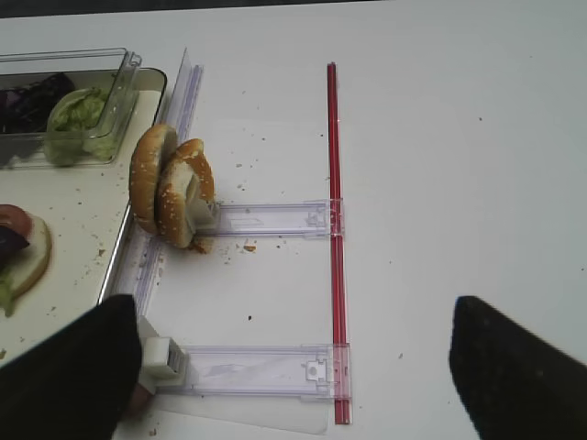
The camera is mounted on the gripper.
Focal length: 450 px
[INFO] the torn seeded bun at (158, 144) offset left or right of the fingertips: 106 mm left.
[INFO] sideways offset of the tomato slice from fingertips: 246 mm left.
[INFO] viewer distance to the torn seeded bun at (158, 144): 353 mm.
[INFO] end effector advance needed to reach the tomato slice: 269 mm.
